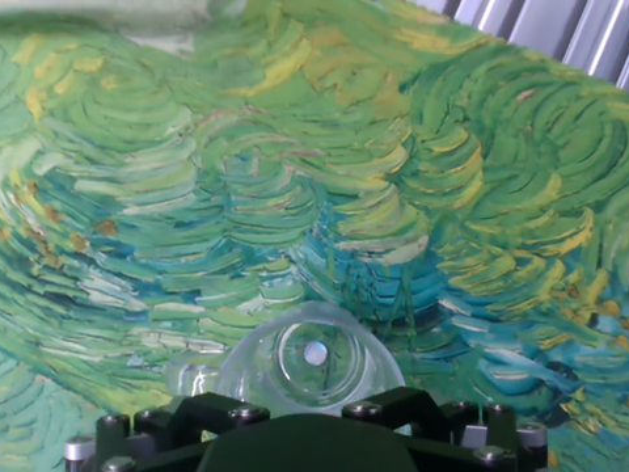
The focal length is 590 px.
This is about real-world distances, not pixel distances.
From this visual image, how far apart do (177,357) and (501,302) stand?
0.222 m

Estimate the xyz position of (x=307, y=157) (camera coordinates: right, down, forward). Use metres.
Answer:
(-0.005, -0.053, 0.403)

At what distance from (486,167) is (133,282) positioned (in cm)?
25.3

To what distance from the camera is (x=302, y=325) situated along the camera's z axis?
402 mm

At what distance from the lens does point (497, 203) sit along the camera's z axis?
1.312 feet

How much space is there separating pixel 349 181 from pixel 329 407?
15.0 centimetres

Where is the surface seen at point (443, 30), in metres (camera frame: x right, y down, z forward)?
(0.087, -0.138, 0.398)

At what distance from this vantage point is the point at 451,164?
0.401 meters

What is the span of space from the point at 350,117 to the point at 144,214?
15.6 cm

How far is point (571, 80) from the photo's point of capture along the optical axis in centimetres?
39.8

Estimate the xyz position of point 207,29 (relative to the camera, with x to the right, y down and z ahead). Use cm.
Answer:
(-7.3, -14.0, 40.2)

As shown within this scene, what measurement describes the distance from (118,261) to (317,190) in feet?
0.475

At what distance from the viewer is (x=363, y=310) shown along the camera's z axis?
403 millimetres

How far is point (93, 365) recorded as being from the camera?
40.6 cm

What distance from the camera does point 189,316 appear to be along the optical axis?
0.405 metres

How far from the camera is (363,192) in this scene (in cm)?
40.2

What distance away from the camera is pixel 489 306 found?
0.400 meters

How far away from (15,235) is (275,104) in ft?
0.657
